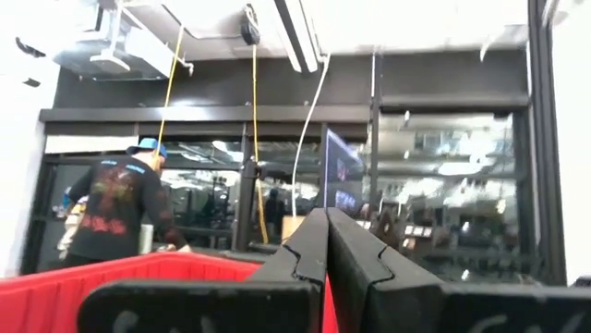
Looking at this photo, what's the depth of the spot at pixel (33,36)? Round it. 312 centimetres.
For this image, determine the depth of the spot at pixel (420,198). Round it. 357 centimetres.
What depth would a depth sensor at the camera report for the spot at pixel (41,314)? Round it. 36 centimetres.
